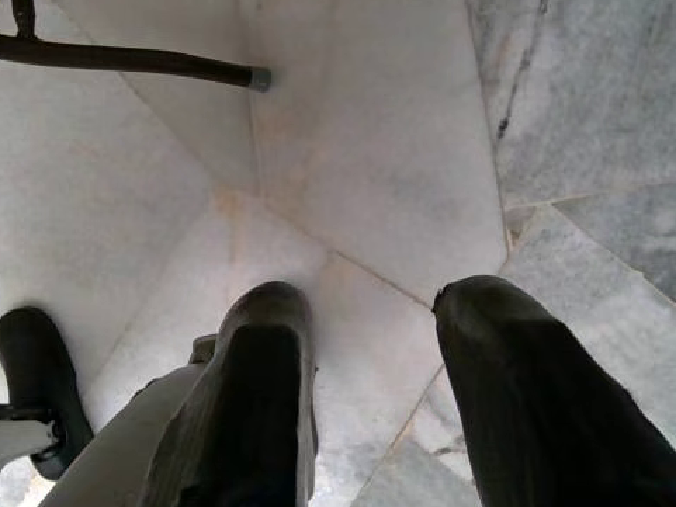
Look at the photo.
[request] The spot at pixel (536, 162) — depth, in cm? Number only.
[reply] 63.7
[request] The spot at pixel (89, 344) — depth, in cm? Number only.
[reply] 62.5
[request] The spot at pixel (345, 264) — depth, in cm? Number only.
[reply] 63.1
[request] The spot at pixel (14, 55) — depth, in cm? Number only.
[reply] 45.5
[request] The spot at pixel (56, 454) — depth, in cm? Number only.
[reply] 57.6
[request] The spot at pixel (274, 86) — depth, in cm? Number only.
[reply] 62.1
